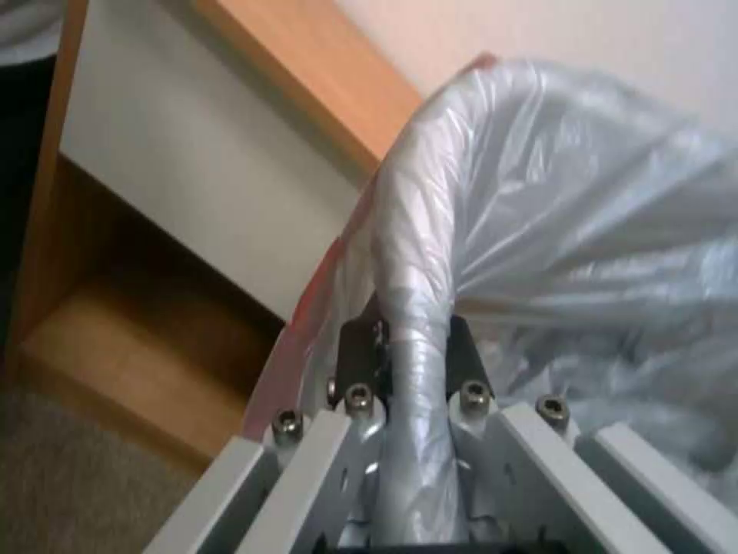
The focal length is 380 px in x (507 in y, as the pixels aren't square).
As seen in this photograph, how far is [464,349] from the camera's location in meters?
0.117

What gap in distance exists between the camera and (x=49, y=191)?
0.337m

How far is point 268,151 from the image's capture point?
30.9 cm

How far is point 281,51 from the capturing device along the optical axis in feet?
0.905

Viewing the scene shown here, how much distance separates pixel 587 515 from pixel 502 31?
1.974ft

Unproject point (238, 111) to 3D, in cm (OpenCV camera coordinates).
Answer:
(-10.4, -10.2, 29.6)

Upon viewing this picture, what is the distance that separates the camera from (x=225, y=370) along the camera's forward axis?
22.43 inches

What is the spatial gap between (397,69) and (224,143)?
0.355 m

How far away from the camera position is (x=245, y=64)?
0.920 ft

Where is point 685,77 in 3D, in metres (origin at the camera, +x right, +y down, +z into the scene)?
(0.466, -0.226, 0.544)

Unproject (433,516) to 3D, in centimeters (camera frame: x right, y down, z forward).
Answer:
(1.6, 4.3, 9.2)

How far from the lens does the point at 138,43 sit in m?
0.277

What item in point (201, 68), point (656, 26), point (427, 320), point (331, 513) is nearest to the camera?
point (331, 513)

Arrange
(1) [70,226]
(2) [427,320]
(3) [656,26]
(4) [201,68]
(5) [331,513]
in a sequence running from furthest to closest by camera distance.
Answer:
1. (3) [656,26]
2. (1) [70,226]
3. (4) [201,68]
4. (2) [427,320]
5. (5) [331,513]

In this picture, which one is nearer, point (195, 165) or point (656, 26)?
point (195, 165)

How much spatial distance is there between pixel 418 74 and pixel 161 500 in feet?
1.927

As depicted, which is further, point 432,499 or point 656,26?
point 656,26

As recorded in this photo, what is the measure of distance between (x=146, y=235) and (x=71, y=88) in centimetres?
34.2

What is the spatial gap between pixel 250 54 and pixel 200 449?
1.278 ft

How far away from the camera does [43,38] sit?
336 millimetres

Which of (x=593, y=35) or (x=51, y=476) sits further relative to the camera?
(x=593, y=35)

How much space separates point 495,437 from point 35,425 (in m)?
0.574

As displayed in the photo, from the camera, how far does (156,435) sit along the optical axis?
48.3 cm
